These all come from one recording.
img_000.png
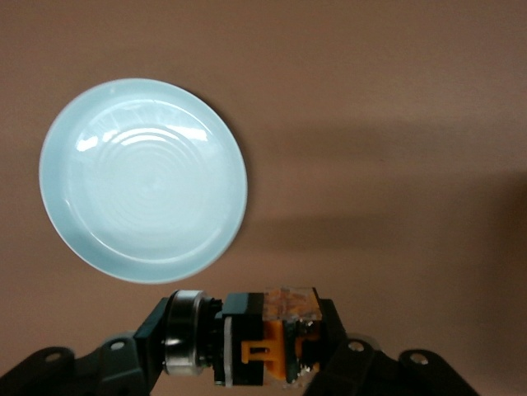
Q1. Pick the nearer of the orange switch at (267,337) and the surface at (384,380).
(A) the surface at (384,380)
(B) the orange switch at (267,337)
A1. A

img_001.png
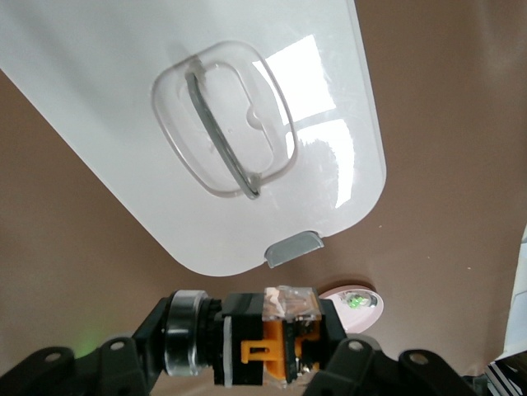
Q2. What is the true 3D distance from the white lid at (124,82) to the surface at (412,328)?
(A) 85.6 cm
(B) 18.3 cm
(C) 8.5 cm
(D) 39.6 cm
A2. A

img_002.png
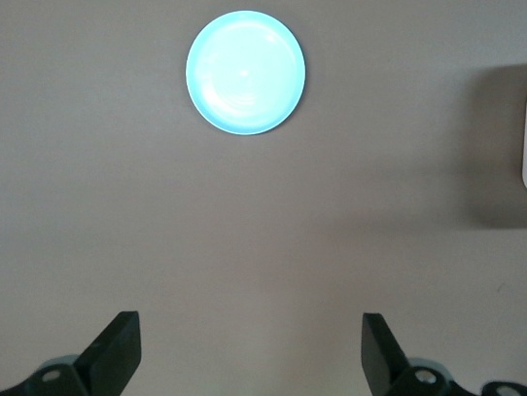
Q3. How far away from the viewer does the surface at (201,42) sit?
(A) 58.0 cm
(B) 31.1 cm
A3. A

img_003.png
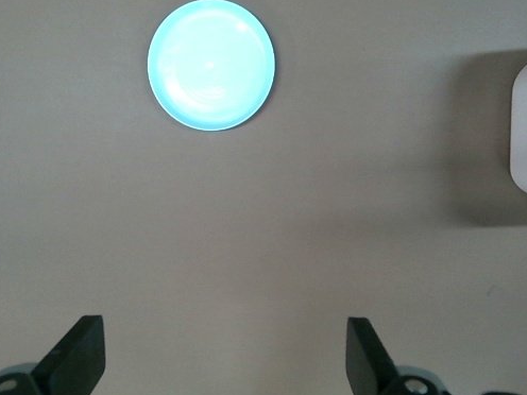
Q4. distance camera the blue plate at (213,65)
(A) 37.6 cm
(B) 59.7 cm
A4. B

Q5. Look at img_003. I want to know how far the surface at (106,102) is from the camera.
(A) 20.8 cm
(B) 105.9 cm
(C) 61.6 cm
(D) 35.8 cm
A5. C

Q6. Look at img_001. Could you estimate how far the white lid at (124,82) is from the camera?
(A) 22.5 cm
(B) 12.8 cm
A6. A

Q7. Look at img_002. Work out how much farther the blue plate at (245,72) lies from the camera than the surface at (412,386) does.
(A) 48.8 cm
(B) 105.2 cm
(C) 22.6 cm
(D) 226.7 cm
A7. A

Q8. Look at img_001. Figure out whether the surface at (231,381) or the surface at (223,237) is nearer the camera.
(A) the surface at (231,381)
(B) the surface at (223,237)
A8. A

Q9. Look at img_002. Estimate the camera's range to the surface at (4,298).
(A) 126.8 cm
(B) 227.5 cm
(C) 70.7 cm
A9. C

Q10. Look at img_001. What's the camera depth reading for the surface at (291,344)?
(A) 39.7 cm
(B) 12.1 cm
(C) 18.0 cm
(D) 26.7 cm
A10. B

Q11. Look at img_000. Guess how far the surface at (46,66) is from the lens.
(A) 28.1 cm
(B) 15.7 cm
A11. A

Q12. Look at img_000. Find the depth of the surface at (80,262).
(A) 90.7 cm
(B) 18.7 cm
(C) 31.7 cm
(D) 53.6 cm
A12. C

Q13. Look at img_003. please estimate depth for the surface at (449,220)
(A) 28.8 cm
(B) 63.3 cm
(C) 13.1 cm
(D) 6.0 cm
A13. B

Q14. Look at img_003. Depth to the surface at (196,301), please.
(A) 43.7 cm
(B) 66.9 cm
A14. B

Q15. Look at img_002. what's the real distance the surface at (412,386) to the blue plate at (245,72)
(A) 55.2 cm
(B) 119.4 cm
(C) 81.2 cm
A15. A

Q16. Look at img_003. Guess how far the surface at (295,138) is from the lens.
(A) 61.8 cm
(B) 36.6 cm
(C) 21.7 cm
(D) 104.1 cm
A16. A

